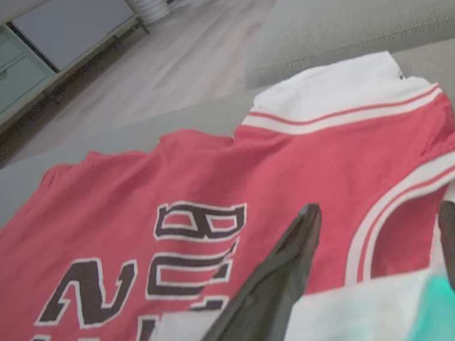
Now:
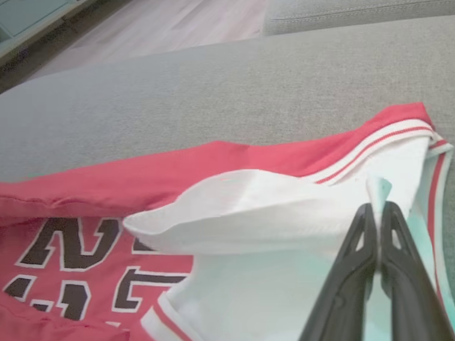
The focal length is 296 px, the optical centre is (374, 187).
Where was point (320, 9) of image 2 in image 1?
[302, 52]
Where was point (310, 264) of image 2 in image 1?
out of view
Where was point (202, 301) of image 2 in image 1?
out of view
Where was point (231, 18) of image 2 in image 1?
[212, 70]
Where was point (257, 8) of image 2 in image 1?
[236, 56]
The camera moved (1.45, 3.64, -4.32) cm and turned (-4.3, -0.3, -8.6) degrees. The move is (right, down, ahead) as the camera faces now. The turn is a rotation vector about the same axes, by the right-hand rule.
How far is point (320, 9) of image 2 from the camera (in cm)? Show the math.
Same point in image 1: (302, 52)
Lens distortion: small
Corrected for the turn = (302, 52) rotated by (4.3, 0.3, 8.6) degrees = (324, 15)
Disparity in y = 15 − 9 = 6 px, too small to triangulate
Depth by eye ≈ 48.4 cm
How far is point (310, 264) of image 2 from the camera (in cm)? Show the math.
Same point in image 1: out of view, so can't triangulate
Depth by eye ≈ 14.7 cm
